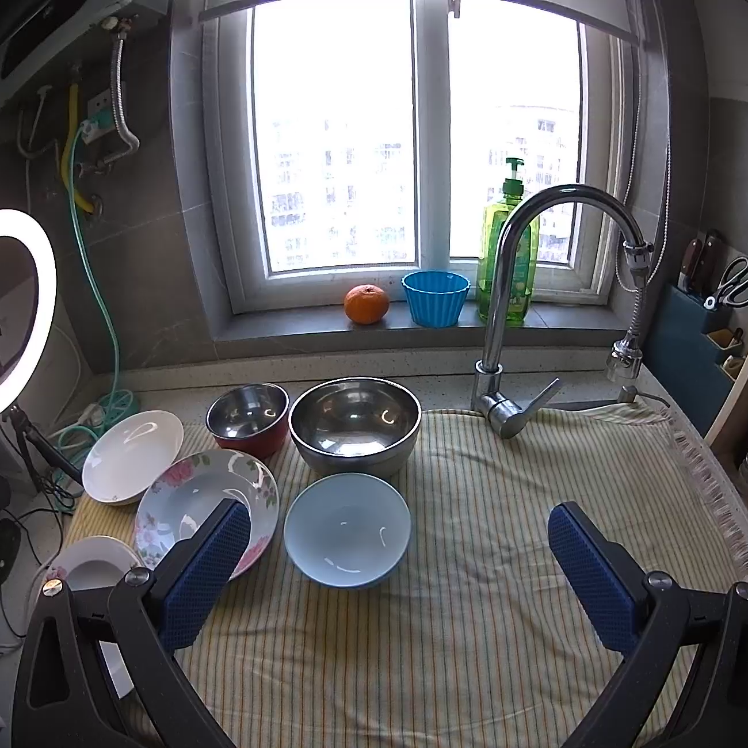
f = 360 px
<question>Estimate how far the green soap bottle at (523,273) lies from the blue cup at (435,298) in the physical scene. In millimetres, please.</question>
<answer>It's about 154 mm.</answer>
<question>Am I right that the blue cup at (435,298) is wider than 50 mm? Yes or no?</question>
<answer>Yes.</answer>
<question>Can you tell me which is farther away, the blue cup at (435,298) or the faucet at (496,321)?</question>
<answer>The blue cup, it's more distant.</answer>
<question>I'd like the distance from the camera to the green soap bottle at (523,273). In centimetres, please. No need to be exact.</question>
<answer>It's 52 cm away.</answer>
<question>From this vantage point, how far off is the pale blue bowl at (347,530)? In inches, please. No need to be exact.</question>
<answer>It's about 12 in away.</answer>
